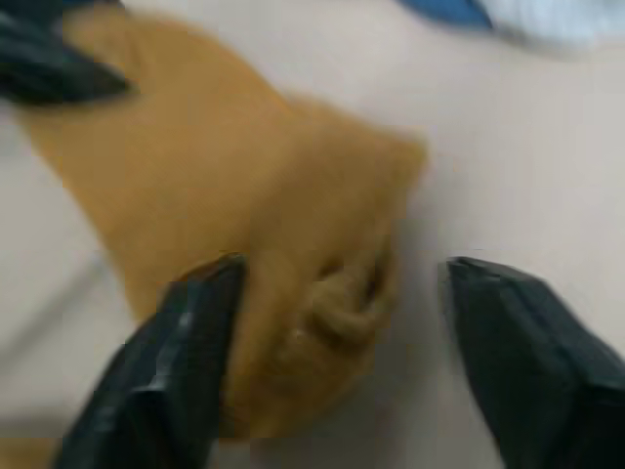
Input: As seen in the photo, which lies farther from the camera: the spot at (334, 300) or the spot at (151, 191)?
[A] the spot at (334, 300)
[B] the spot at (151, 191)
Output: B
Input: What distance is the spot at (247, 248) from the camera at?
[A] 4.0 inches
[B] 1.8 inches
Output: A
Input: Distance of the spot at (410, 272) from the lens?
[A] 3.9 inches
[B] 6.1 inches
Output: A
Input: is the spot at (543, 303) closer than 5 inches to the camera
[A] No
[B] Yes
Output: B
